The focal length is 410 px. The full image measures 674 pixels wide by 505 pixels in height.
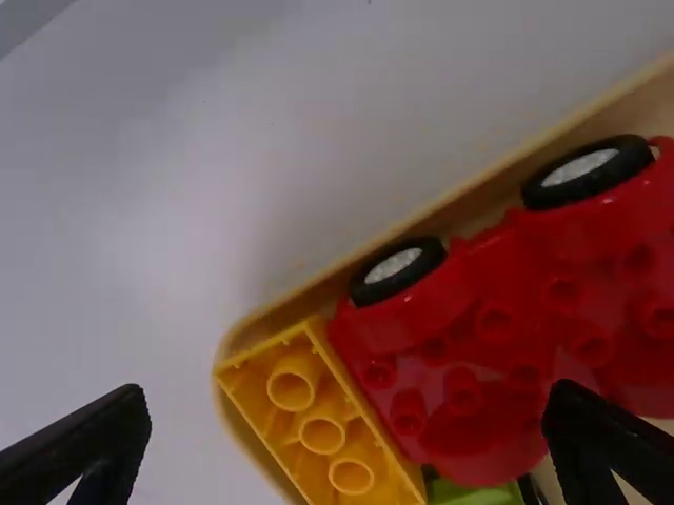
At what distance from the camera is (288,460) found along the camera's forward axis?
118 millimetres

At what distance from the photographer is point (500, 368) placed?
0.329ft

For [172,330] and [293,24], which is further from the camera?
[172,330]

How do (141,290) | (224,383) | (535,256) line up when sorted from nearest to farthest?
(535,256) → (224,383) → (141,290)

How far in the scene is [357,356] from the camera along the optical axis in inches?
4.12

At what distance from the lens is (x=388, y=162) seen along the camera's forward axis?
0.116 meters

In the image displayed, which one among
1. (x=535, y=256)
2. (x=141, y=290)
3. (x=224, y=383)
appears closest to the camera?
(x=535, y=256)

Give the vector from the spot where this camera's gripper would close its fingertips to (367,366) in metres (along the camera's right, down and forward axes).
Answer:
(0.005, -0.007, 0.009)

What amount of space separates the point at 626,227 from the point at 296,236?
0.276 ft

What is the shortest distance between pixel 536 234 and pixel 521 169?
21 mm

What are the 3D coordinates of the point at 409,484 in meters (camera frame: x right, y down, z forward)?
(0.018, 0.064, 0.114)

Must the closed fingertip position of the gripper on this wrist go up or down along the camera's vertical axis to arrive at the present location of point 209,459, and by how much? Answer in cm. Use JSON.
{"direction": "down", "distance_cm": 4.4}

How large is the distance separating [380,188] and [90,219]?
0.094 metres

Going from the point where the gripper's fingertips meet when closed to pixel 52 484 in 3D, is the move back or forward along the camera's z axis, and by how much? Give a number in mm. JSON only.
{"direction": "back", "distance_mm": 29}

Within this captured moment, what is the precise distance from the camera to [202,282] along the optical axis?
13.4 centimetres

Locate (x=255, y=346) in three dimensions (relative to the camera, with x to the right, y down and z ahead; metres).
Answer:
(-0.024, 0.024, 0.110)

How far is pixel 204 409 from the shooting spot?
151mm

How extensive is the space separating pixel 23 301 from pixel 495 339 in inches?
6.20

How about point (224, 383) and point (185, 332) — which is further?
point (185, 332)

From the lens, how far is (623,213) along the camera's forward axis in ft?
0.269

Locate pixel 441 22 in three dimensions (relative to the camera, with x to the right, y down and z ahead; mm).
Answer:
(24, -60, 104)

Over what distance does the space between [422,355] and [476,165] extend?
0.176 ft

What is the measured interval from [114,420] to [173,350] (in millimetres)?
64

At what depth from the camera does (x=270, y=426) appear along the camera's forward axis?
115 mm

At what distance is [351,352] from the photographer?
10.5 cm

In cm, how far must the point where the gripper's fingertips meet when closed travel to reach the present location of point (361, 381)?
1.3

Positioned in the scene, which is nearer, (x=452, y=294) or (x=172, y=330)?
(x=452, y=294)
